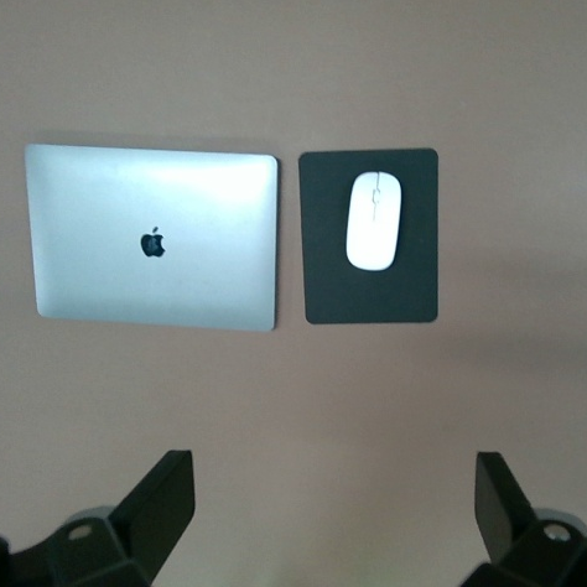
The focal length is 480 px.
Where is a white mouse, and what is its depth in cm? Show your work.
Position in the image: (375, 202)
Endpoints: (368, 270), (378, 172)
Apparent size = sqrt((378 - 368)**2 + (270 - 172)**2) = 99 px
Actual size ~ 11.5 cm
Distance = focal length * actual size / apparent size = 480 * 11.5 / 99 = 55.8 cm
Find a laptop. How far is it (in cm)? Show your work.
Position in the image: (155, 237)
Endpoints: (31, 231), (275, 243)
Apparent size = sqrt((275 - 31)**2 + (243 - 231)**2) = 244 px
Actual size ~ 30.5 cm
Distance = focal length * actual size / apparent size = 480 * 30.5 / 244 = 60.0 cm
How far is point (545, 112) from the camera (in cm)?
54.9
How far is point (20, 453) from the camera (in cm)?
65.2
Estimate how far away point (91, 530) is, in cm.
10.4
